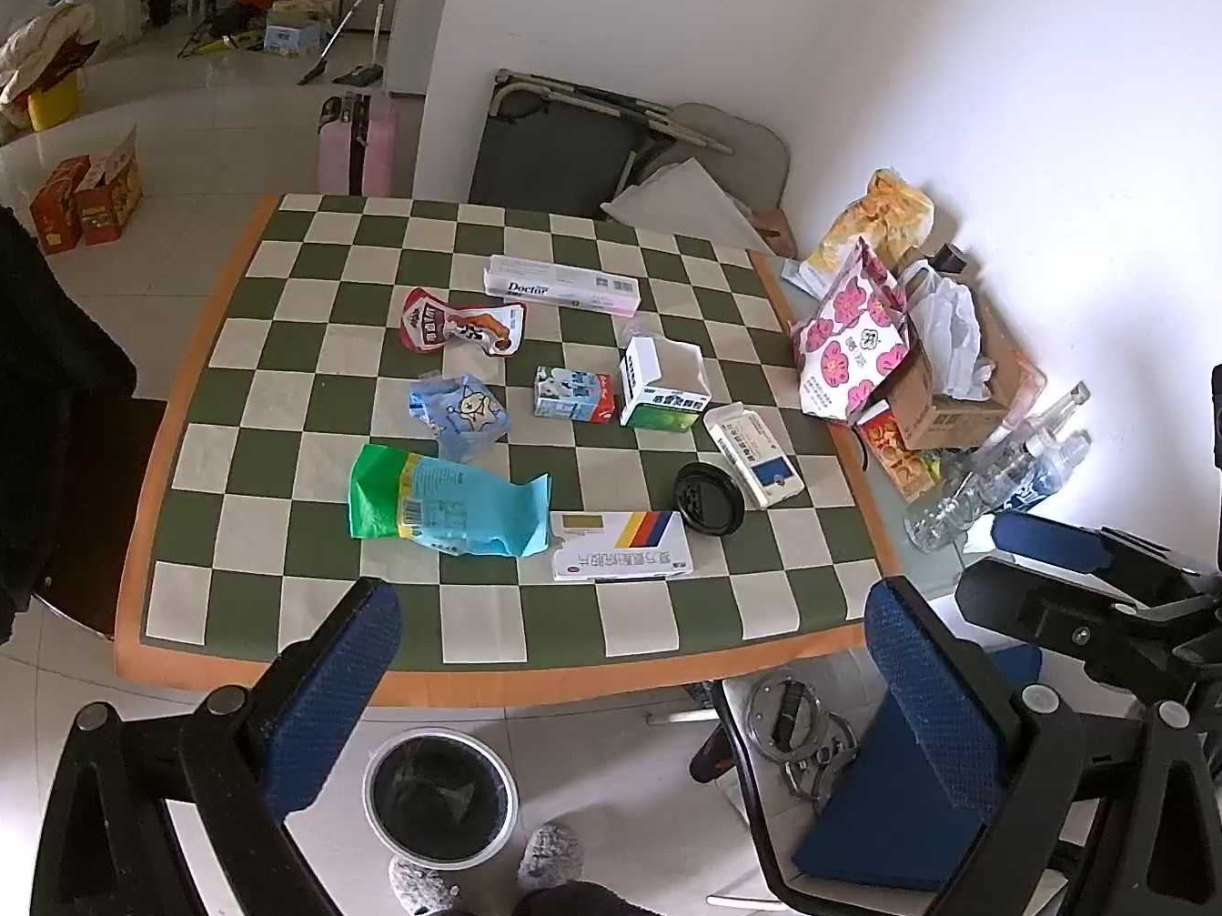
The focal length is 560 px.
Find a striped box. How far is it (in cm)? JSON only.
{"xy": [621, 547], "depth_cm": 56.1}
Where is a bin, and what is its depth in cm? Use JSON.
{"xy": [438, 795], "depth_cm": 84.7}
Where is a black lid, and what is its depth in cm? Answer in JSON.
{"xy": [709, 497], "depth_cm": 63.4}
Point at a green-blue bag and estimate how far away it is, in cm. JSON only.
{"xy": [438, 502], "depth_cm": 48.4}
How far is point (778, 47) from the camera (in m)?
1.228
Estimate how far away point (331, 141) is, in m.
1.292
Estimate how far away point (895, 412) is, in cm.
78.9
